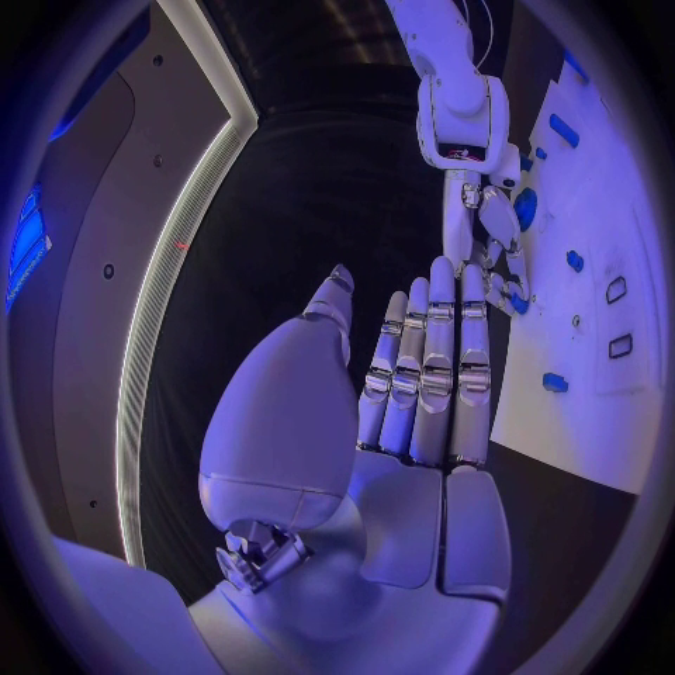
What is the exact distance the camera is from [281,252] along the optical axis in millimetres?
674

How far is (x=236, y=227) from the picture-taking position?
793 millimetres

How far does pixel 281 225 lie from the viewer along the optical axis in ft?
2.304

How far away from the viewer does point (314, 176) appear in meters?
0.711

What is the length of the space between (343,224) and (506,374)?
0.589 meters

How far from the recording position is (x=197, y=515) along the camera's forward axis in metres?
0.571

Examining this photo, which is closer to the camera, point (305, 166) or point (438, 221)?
point (438, 221)

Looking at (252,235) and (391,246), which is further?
(252,235)

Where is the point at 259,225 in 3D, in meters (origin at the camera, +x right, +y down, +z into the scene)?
(-0.355, -0.394, 0.744)

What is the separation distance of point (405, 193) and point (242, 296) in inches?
26.92

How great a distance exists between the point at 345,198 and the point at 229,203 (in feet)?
2.291

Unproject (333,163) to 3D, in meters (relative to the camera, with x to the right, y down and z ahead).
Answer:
(-0.027, -0.601, 0.697)

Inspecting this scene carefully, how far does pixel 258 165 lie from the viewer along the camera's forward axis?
0.865m

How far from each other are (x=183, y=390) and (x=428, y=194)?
123.3 centimetres

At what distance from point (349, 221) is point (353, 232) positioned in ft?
0.149

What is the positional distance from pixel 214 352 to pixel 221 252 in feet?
1.305

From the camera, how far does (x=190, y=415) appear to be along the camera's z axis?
2.269 ft

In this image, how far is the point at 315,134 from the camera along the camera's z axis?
784 mm

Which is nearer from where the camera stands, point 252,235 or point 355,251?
point 355,251

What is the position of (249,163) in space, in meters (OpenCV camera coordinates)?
(-0.550, -0.845, 0.901)

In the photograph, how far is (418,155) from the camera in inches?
23.83
